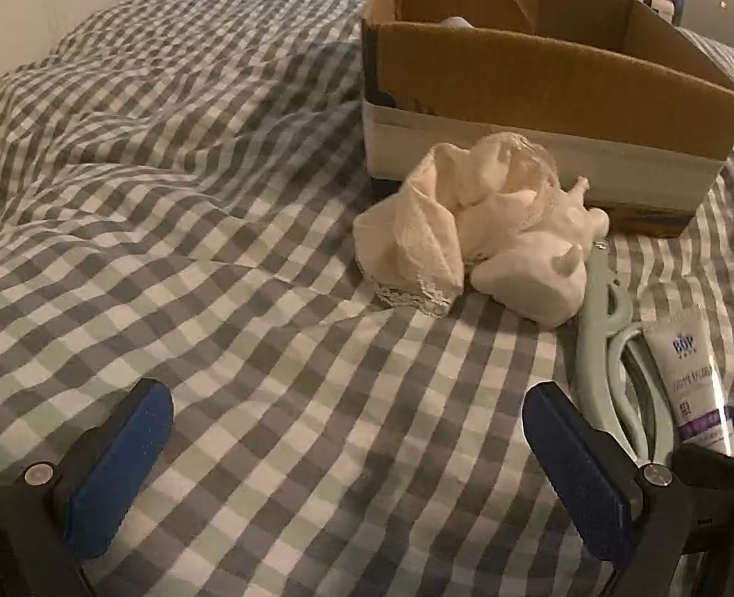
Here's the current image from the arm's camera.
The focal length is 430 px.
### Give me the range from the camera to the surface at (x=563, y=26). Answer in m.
0.274

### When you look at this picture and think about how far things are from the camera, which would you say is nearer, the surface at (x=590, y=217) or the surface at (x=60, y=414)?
surface at (x=60, y=414)

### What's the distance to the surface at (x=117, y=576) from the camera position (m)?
0.073

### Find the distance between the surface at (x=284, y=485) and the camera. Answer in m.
0.121

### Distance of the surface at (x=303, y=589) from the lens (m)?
0.101

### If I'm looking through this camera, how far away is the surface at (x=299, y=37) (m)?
0.352

